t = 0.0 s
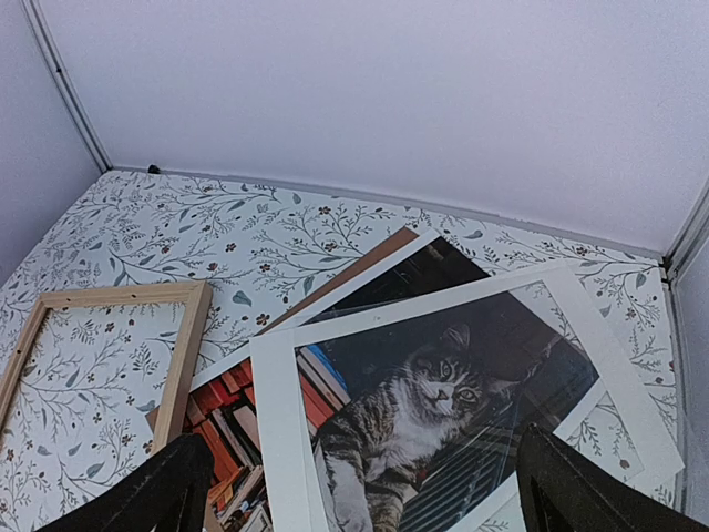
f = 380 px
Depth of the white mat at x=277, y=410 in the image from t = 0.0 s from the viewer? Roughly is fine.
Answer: 35 cm
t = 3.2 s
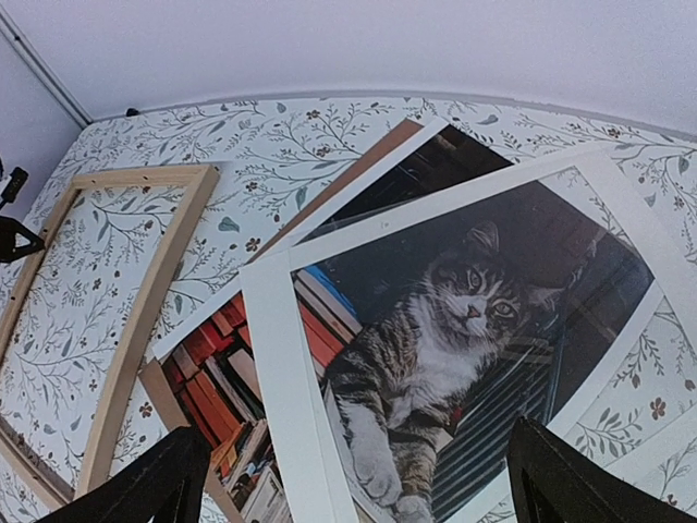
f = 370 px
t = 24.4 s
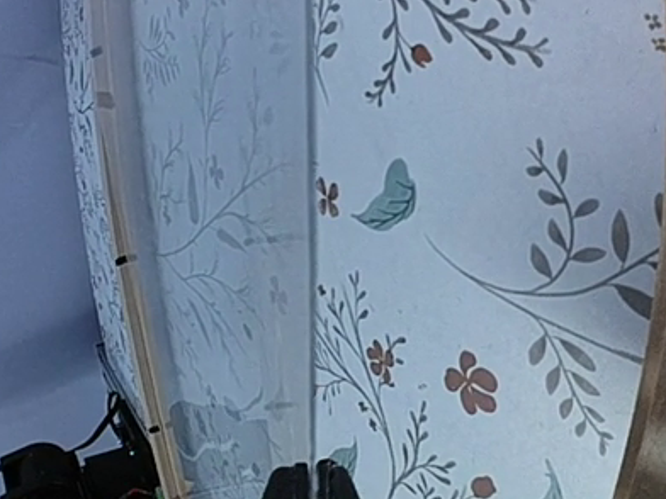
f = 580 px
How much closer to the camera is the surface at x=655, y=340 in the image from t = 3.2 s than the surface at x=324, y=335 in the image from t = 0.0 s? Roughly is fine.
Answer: 18 cm
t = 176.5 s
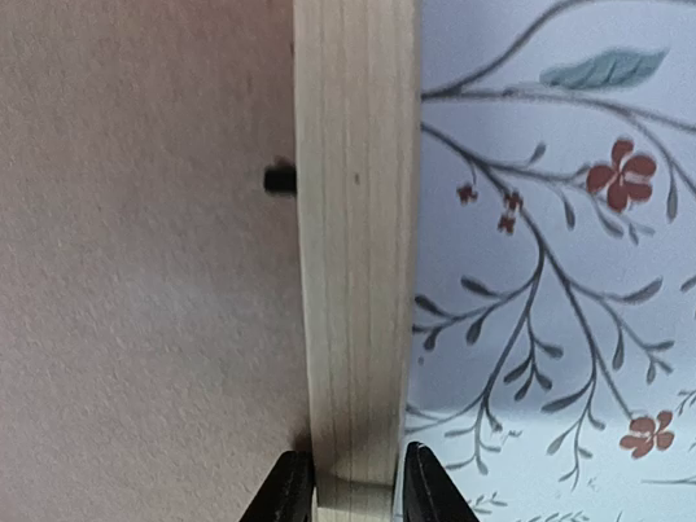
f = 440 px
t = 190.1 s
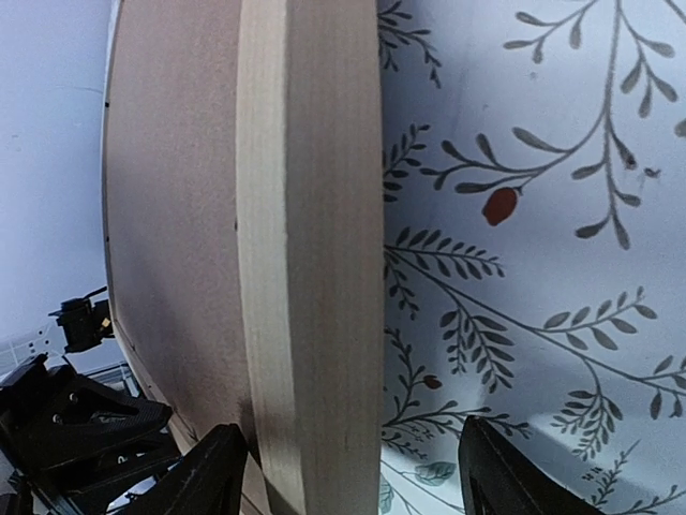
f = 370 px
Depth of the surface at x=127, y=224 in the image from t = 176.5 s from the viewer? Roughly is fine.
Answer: 10 cm
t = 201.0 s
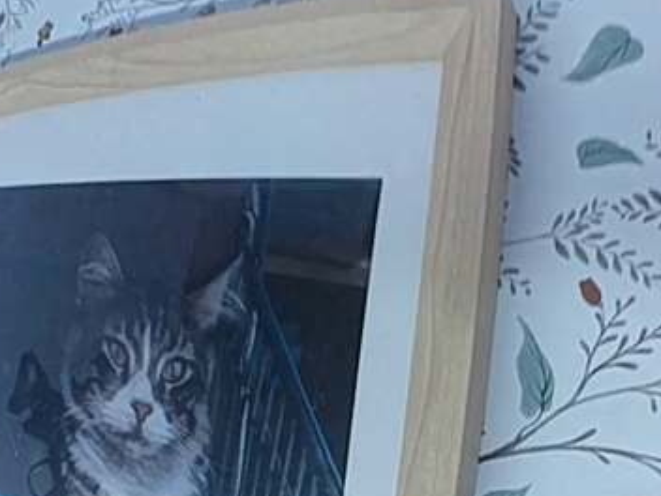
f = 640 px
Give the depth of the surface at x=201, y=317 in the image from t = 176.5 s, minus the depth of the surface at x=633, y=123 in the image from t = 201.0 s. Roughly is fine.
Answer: -10 cm
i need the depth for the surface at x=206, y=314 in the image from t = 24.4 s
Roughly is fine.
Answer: 29 cm
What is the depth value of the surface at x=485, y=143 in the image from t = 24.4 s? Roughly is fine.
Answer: 11 cm
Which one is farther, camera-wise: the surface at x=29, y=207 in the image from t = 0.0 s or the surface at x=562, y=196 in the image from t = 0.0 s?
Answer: The surface at x=29, y=207 in the image from t = 0.0 s
